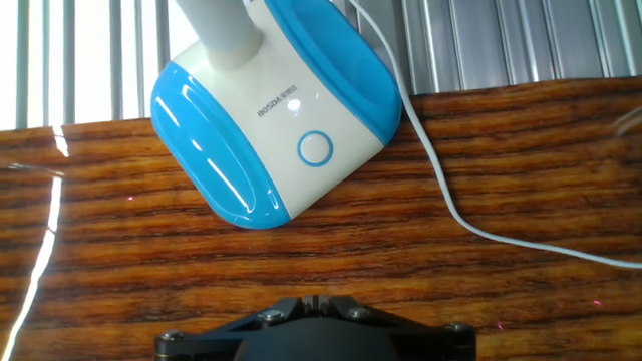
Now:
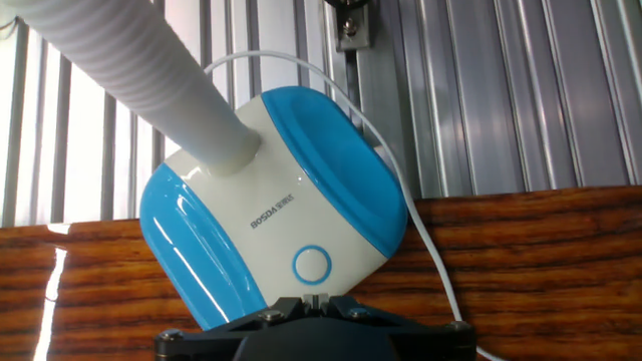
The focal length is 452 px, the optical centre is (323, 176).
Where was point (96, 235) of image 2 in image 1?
[108, 134]
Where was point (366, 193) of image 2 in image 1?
[364, 84]
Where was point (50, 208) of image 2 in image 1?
[61, 110]
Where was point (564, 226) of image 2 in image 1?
[544, 114]
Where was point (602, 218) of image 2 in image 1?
[579, 106]
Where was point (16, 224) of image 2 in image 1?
[29, 125]
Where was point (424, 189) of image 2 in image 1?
[417, 85]
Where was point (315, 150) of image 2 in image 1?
[315, 45]
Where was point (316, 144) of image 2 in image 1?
[316, 40]
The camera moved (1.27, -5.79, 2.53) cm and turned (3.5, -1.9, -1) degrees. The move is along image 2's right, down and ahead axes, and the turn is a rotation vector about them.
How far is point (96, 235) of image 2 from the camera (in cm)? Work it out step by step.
Same point in image 1: (108, 134)
Lens distortion: small
With the camera's turn undone = (108, 134) rotated by (-3.5, 1.9, 1) degrees = (127, 159)
Disparity in y = 159 - 235 = -76 px
Pixels from centre = 159 - 176 = -17 px
Depth = (focal length * move down - pixels from centre * move ahead) / disparity = (452 * (-5.79) - (-17) * 2.53) / (-76) = (-2617.08 - (-43.01)) / (-76) = -2574.07 / (-76) = 33.9 cm
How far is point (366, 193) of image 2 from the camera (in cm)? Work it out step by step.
Same point in image 1: (364, 84)
Lens distortion: small
With the camera's turn undone = (364, 84) rotated by (-3.5, 1.9, 1) degrees = (380, 113)
Disparity in y = 113 - 193 = -80 px
Pixels from centre = 113 - 176 = -63 px
Depth = (focal length * move down - pixels from centre * move ahead) / disparity = (452 * (-5.79) - (-63) * 2.53) / (-80) = (-2617.08 - (-159.39)) / (-80) = -2457.69 / (-80) = 30.7 cm
